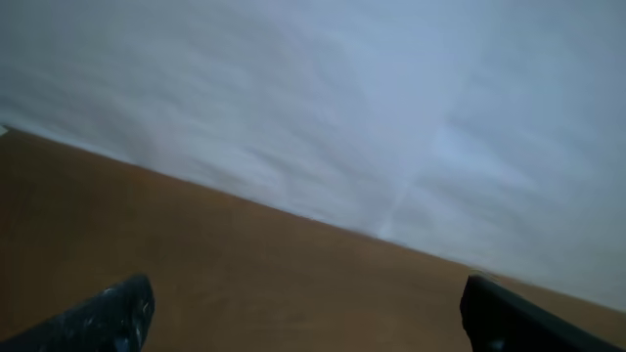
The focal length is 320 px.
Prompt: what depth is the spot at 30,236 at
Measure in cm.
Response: 42.6 cm, roughly.

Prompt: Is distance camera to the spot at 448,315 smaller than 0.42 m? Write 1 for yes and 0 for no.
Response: 0

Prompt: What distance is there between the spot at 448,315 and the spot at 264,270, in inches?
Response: 13.6 in or so.

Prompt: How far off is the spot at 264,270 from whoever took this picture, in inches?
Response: Close to 20.4 in.

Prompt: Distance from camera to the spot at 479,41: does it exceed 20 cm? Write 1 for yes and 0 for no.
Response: 1

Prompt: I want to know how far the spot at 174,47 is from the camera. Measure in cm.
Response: Roughly 54.7 cm from the viewpoint.

